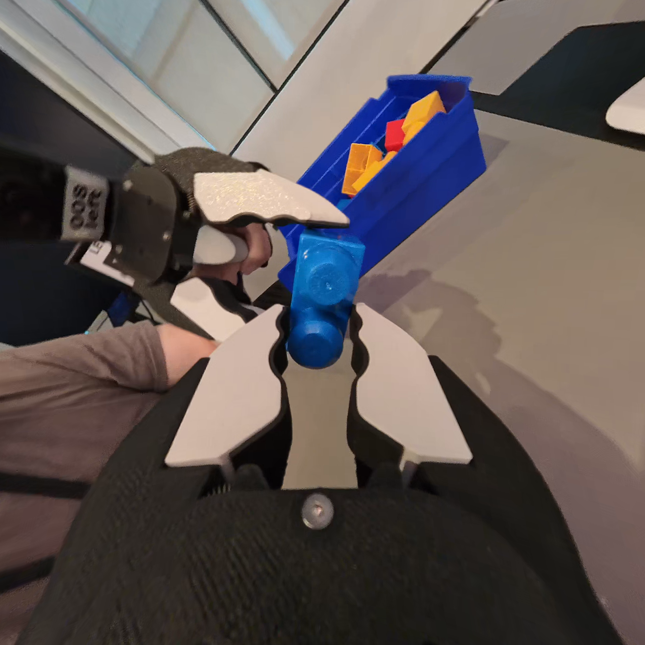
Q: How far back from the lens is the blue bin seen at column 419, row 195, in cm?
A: Estimated at 32.2 cm.
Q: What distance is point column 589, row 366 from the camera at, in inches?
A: Its depth is about 7.2 in.
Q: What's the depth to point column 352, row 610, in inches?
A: It's roughly 1.6 in from the lens.
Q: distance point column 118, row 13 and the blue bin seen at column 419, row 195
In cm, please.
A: 293.8 cm
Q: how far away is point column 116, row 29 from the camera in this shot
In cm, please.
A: 191.2 cm.
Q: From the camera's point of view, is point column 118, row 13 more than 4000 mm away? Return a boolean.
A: False
